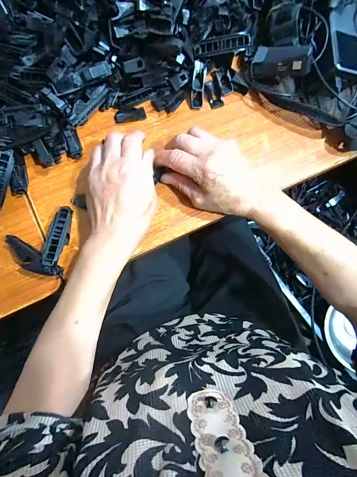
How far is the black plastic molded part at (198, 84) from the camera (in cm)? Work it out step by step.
Edges: (201, 61), (195, 109)
True size ≈ 6.7 cm
Size in the image = √((201 - 195)² + (109 - 61)²) = 48 px
Focal length ≈ 260 px
Depth = focal length · true size / size in the image = 260 · 6.7 / 48 = 36.3 cm
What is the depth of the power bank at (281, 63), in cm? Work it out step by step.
Edges: (251, 62), (311, 60)
True size ≈ 8.2 cm
Size in the image = √((311 - 251)² + (62 - 60)²) = 60 px
Depth = focal length · true size / size in the image = 260 · 8.2 / 60 = 35.5 cm
